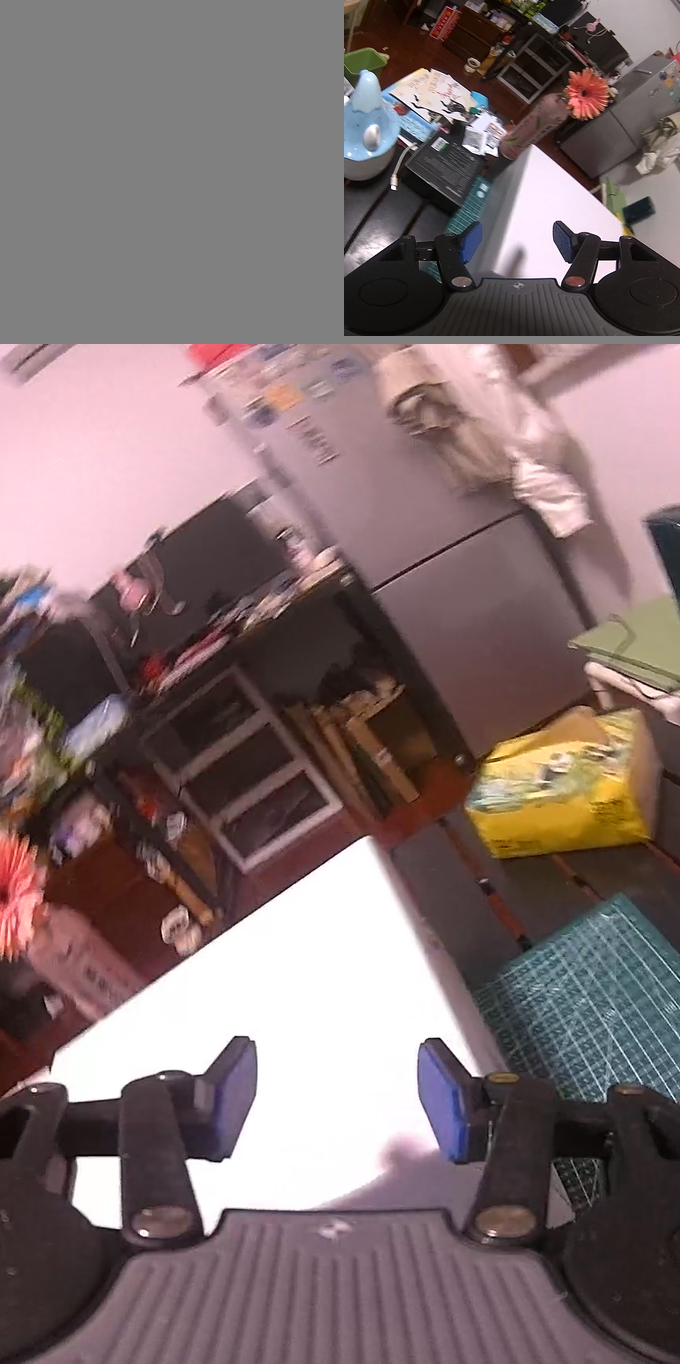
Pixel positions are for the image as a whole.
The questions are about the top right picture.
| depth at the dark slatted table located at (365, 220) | 7.6 inches |
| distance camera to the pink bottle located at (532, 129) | 15.2 inches |
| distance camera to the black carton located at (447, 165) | 10.9 inches |
